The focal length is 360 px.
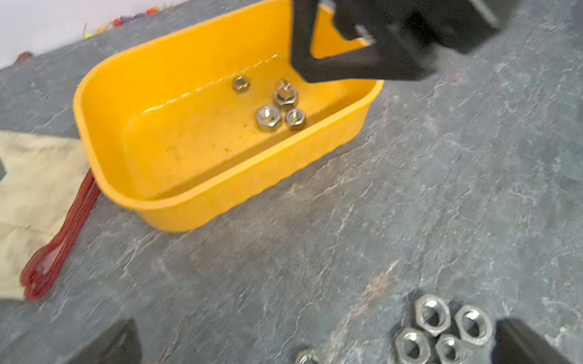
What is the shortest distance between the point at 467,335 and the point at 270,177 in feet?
0.58

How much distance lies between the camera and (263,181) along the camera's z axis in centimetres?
30.4

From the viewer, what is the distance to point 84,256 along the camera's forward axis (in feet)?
1.00

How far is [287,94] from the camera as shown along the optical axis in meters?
0.36

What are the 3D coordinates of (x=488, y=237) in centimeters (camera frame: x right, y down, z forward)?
(16.4, 4.2, 30.2)

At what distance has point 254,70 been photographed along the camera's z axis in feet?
1.31

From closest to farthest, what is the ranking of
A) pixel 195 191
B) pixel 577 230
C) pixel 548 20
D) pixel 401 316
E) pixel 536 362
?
pixel 536 362, pixel 195 191, pixel 401 316, pixel 577 230, pixel 548 20

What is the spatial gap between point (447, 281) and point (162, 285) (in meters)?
0.22

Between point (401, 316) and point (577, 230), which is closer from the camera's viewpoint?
point (401, 316)

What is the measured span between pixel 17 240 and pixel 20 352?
0.07 meters

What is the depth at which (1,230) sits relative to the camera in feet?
1.00

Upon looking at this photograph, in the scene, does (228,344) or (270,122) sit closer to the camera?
(228,344)

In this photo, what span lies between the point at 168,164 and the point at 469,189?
27.5 cm

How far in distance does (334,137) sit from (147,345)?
20.1 centimetres

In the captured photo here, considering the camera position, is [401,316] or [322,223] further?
[322,223]

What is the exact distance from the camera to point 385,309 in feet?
0.91

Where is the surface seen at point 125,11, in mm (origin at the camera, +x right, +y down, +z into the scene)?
(-222, -216, 477)

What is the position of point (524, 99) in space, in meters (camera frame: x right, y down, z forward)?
(0.256, -0.084, 0.377)

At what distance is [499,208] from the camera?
31.4 cm

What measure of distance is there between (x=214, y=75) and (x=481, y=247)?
295 mm

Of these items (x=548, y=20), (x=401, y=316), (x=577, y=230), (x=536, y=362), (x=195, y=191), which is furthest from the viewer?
(x=548, y=20)

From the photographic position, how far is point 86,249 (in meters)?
0.31

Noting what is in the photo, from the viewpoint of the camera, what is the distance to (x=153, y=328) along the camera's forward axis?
0.28 metres
